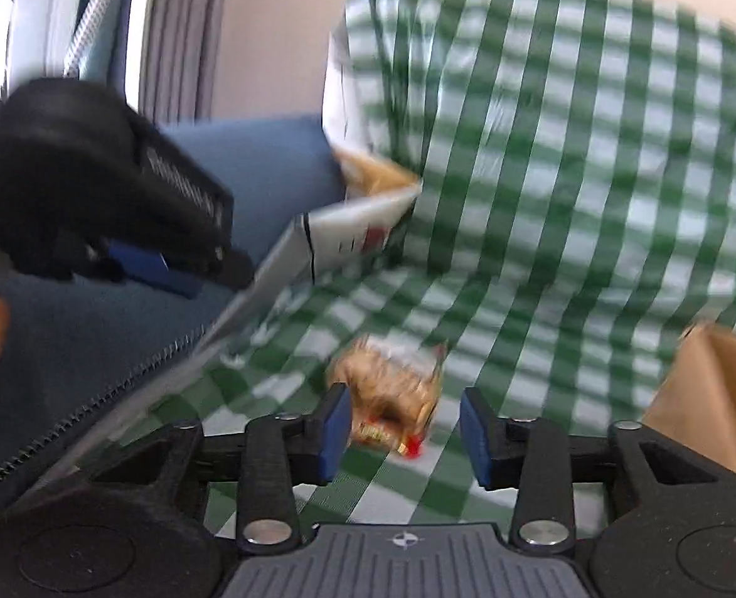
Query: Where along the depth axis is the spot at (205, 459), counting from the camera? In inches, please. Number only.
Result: 3.4
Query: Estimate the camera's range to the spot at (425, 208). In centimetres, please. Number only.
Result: 52.8
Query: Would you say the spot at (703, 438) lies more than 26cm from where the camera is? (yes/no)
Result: no
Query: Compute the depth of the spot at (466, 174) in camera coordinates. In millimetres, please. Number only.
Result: 497
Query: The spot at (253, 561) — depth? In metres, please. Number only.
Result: 0.052
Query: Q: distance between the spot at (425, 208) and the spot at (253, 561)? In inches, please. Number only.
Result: 19.8
